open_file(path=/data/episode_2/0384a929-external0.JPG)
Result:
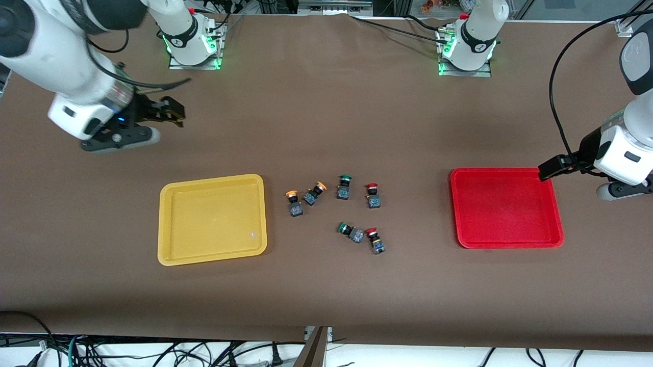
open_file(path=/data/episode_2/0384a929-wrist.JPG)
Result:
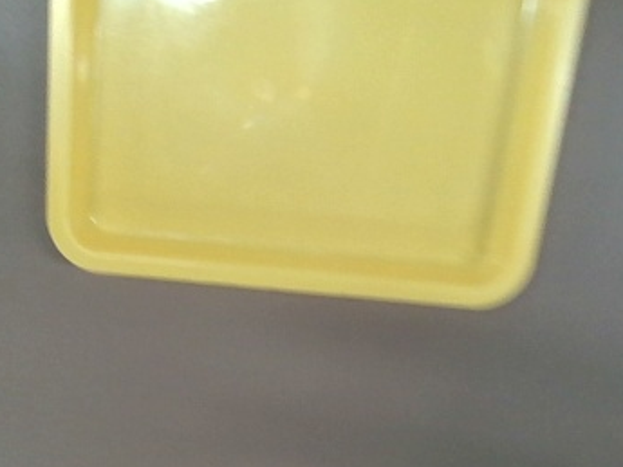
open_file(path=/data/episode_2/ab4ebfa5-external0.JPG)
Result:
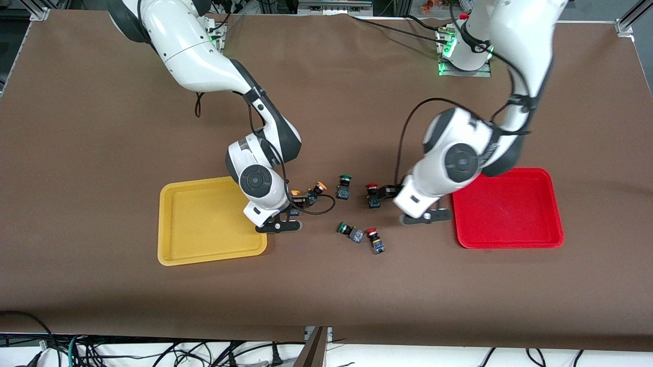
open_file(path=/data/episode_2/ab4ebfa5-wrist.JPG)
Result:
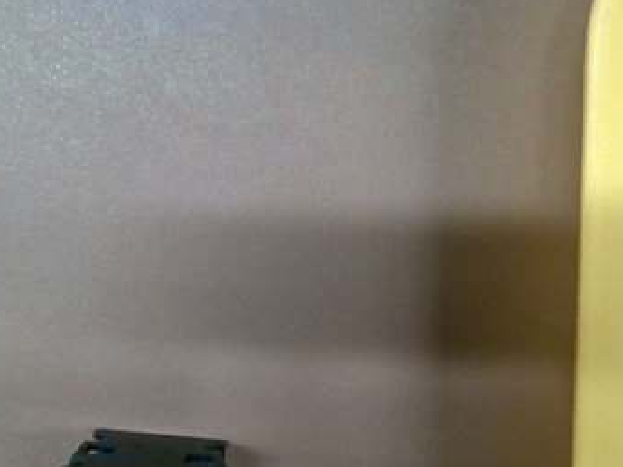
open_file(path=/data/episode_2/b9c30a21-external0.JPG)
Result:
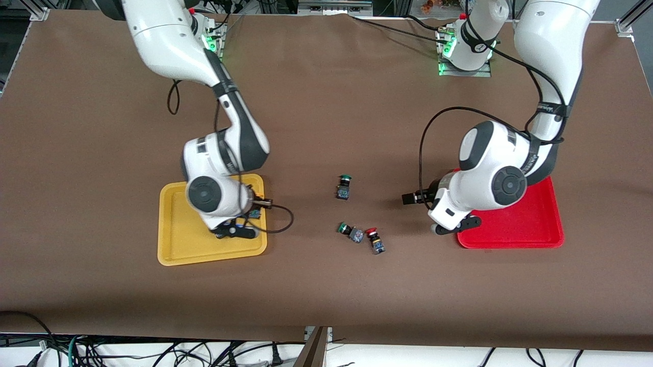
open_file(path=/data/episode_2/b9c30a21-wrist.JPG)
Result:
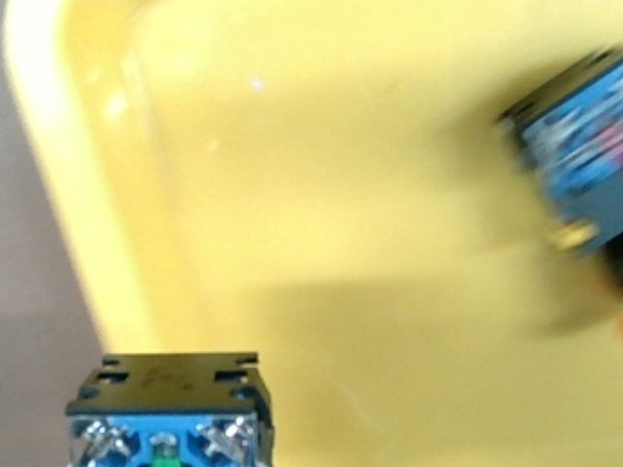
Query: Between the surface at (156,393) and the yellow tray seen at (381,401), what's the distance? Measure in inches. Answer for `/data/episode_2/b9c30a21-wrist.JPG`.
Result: 4.9 inches
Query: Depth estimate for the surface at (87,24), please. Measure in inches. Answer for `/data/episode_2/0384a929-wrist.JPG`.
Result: 18.5 inches
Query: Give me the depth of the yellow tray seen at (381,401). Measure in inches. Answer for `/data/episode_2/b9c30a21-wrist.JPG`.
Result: 9.2 inches
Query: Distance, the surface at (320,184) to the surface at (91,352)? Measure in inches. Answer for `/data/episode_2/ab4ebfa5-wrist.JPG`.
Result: 2.6 inches
